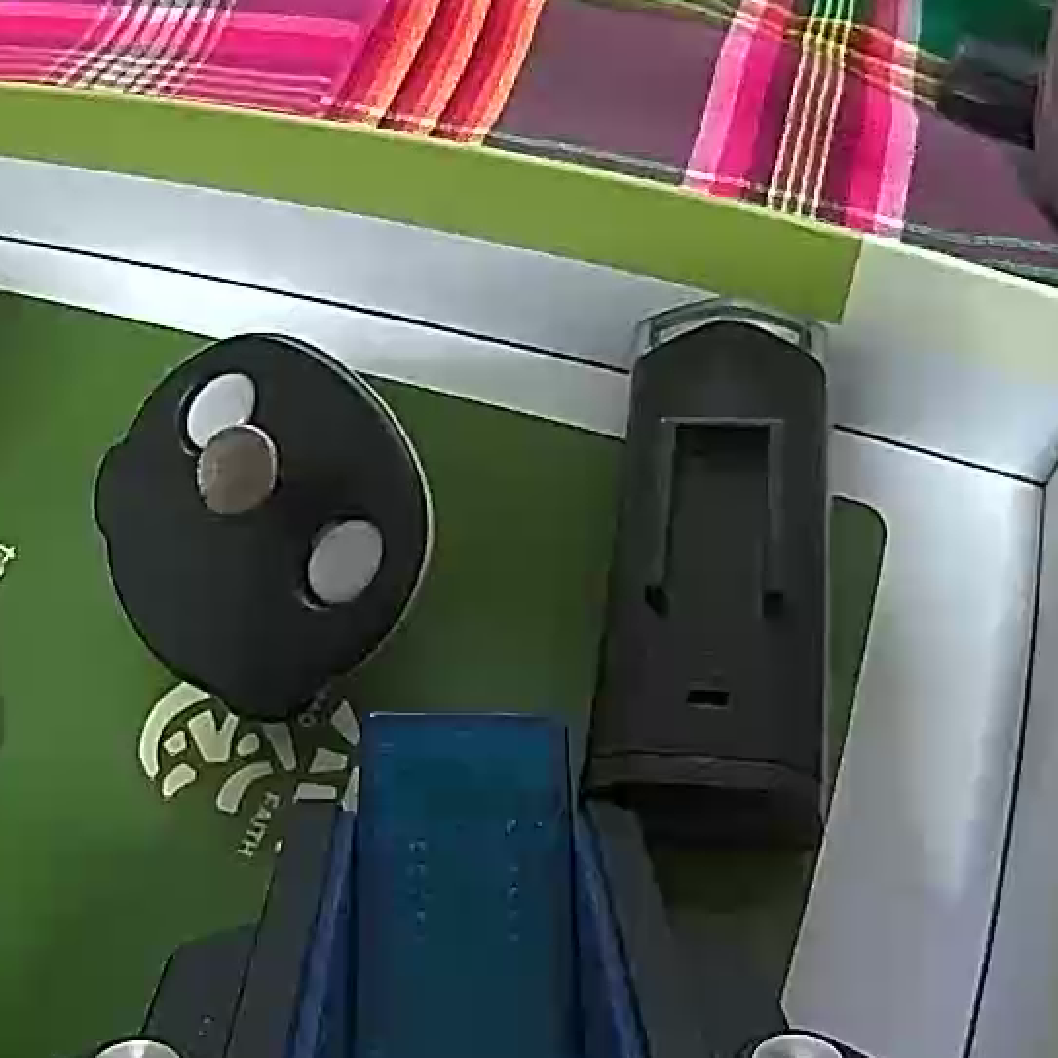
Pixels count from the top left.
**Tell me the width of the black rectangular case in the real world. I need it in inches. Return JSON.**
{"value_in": 0.9}

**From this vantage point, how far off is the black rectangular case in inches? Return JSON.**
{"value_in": 5.0}

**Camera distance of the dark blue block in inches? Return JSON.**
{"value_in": 4.2}

